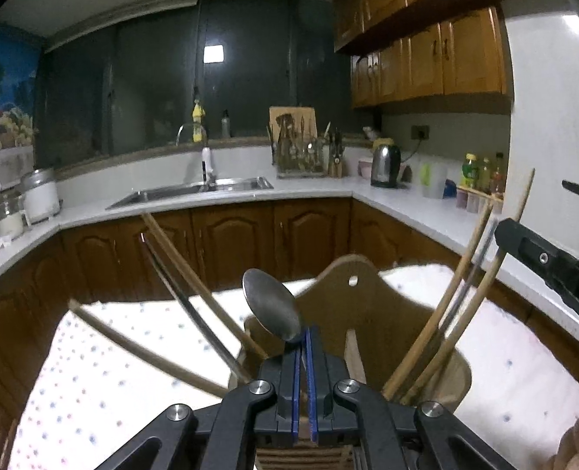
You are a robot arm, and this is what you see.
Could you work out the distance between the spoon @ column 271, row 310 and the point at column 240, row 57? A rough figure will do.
193 cm.

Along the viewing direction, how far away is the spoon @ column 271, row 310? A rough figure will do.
10 cm.

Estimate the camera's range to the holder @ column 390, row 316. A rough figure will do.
17 cm.

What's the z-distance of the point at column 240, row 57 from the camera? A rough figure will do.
152 cm.

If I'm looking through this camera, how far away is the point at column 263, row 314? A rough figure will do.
10 cm.

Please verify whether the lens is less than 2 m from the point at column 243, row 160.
Yes.

